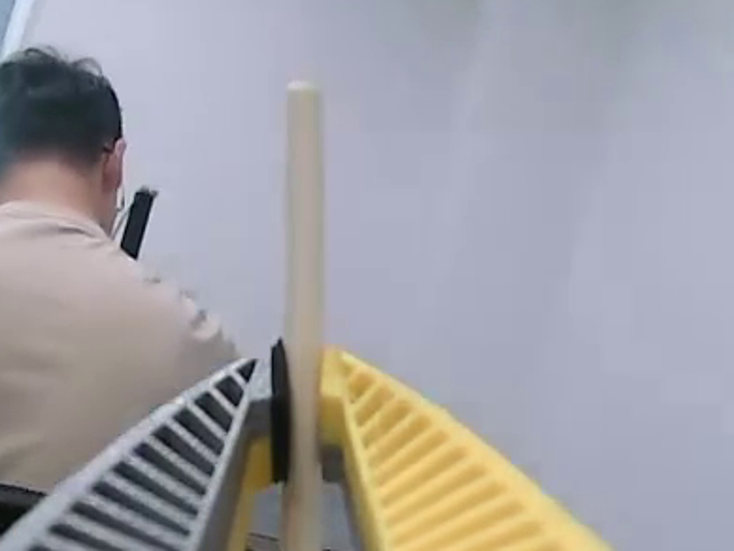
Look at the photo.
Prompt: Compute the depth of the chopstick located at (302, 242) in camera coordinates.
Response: Looks like 0.13 m.

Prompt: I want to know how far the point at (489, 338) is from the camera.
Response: 1.92 m.

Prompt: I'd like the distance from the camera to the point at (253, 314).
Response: The depth is 2.08 m.

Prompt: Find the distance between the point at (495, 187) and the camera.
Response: About 1.96 m from the camera.

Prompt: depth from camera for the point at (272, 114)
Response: I'd say 2.12 m.

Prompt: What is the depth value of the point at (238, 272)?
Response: The camera is 2.08 m from the point at (238, 272).

